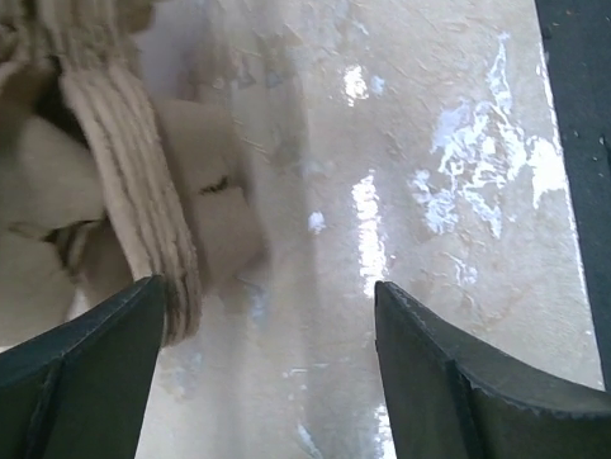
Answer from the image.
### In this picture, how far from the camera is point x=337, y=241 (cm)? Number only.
22.8

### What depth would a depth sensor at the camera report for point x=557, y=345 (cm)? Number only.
19.5

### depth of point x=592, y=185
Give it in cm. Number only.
19.7

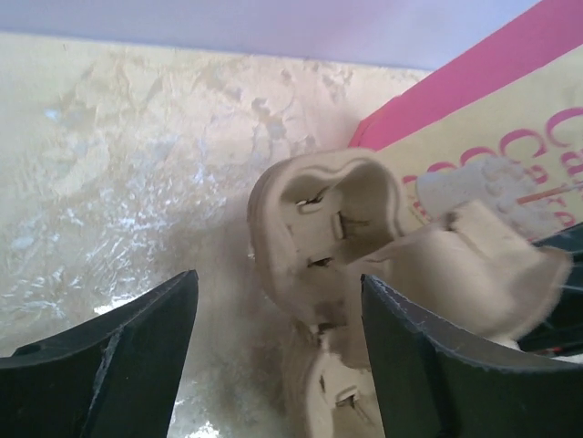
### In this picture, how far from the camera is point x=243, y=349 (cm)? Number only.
28.5

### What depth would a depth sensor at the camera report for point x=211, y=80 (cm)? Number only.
33.4

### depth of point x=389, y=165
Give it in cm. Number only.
23.8

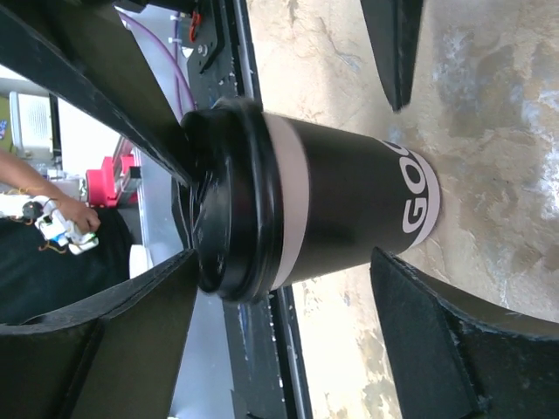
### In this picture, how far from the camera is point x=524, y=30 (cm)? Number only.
14.6

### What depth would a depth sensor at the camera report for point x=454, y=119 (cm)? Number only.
17.4

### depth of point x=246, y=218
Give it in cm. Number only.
11.8

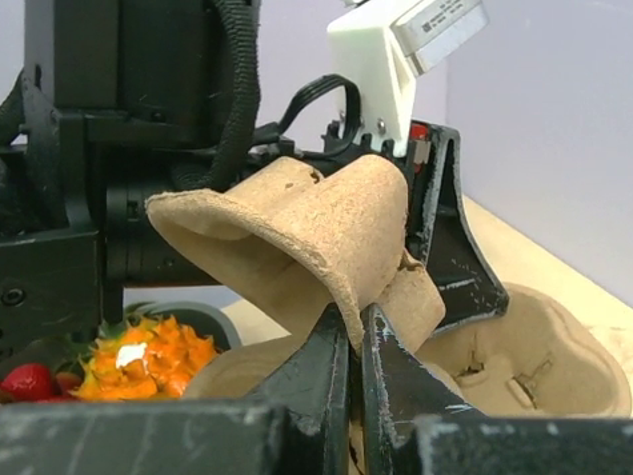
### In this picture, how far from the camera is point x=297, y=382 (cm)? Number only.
8.9

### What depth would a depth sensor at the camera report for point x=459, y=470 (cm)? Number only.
3.0

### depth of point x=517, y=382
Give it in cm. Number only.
28.5

